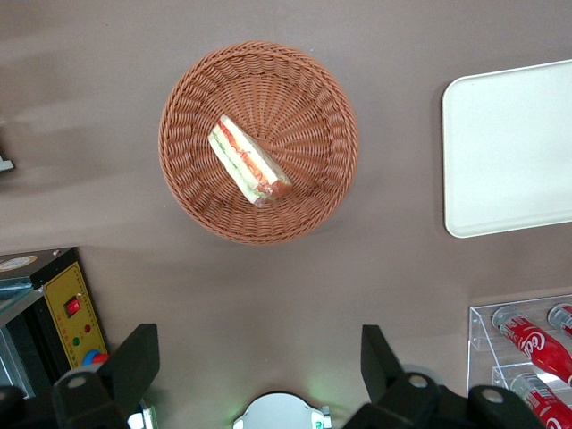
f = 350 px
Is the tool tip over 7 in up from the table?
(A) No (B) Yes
B
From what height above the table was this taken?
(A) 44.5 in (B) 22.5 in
B
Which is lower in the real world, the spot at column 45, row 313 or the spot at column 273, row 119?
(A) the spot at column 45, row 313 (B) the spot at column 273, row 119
B
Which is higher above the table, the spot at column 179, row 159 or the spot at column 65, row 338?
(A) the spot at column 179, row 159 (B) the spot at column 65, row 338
B
